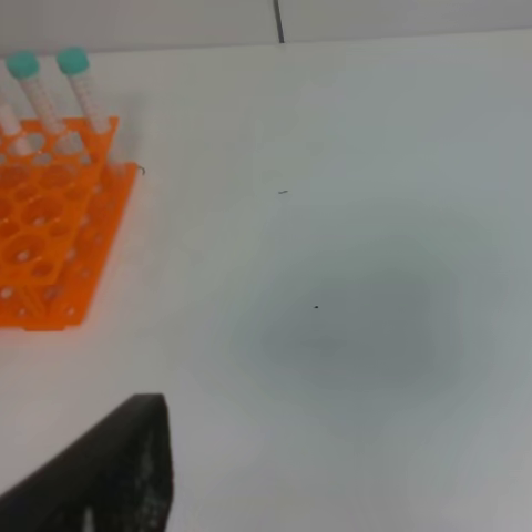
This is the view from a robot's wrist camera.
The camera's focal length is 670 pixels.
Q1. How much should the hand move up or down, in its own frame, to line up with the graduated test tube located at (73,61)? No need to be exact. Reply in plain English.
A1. Offset is 2 centimetres up.

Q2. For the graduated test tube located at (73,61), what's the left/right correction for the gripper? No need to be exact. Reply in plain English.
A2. Maybe 18 centimetres to the left.

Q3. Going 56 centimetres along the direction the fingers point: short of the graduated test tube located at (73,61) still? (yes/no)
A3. No

